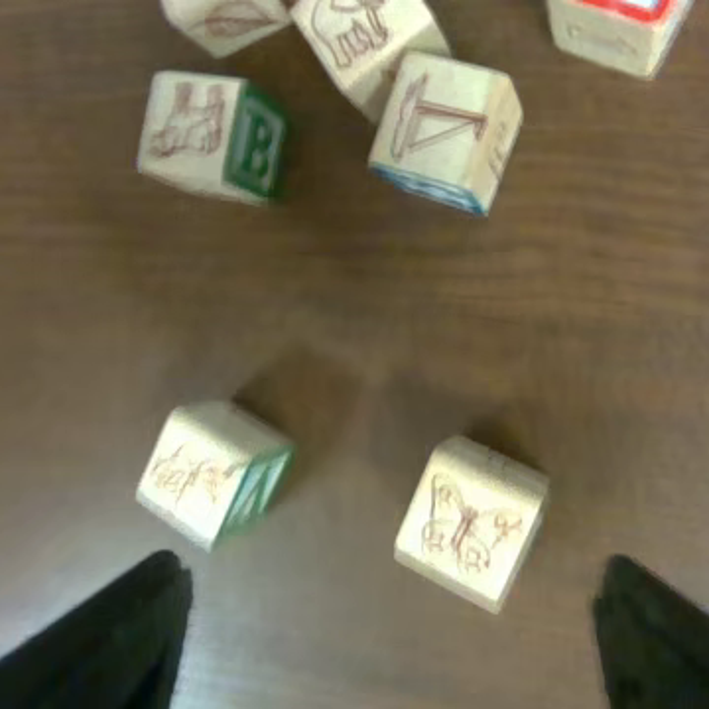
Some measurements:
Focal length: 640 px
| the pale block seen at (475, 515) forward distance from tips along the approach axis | 61 millimeters |
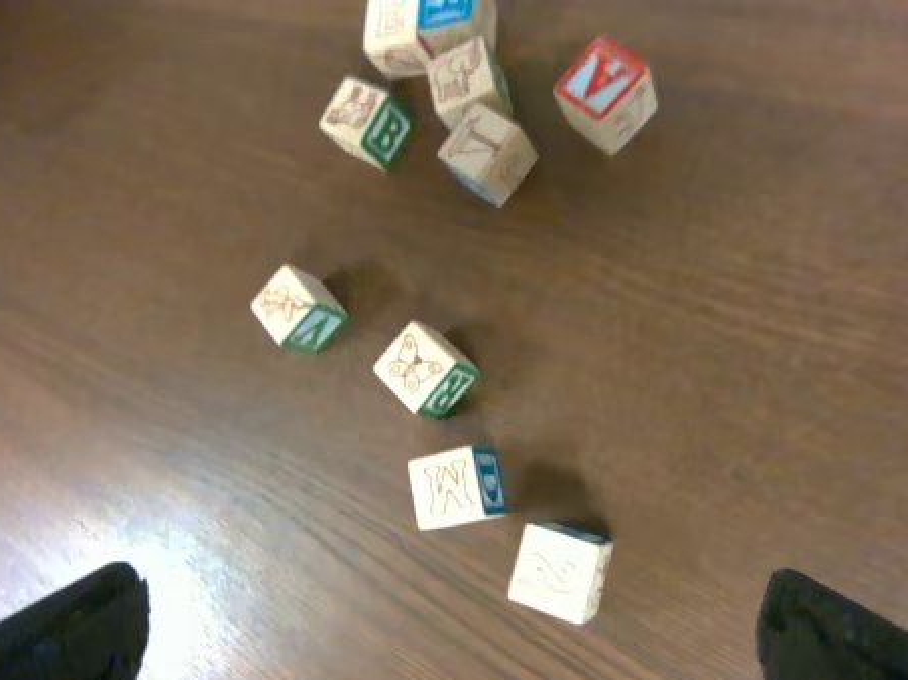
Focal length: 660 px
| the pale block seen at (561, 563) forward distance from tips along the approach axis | 123 millimeters |
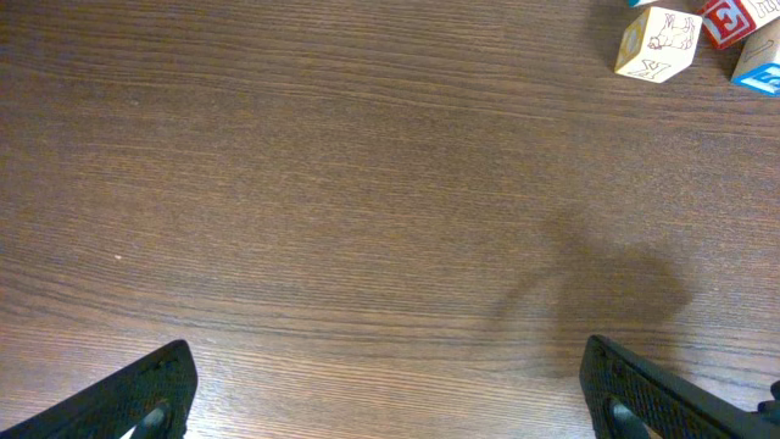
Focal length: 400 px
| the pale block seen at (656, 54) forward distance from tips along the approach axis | 183 millimeters |
